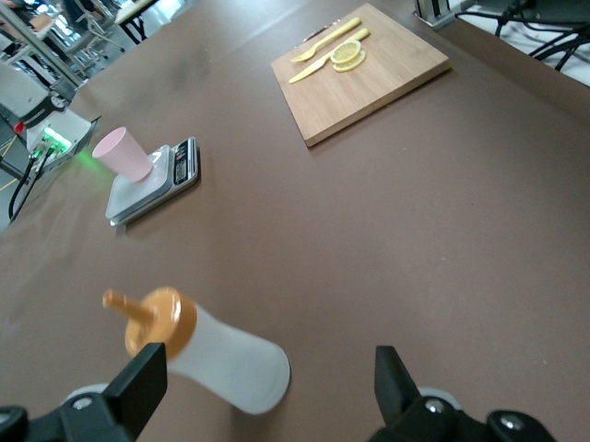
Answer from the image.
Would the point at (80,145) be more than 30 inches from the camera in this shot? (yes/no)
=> Yes.
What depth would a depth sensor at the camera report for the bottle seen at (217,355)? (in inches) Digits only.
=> 11.3
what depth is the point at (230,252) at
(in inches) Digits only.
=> 19.8
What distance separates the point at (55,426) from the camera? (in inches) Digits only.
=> 3.8
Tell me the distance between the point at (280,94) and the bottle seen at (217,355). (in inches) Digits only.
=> 22.1
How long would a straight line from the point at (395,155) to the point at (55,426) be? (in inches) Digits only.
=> 17.5
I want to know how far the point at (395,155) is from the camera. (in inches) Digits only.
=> 18.5
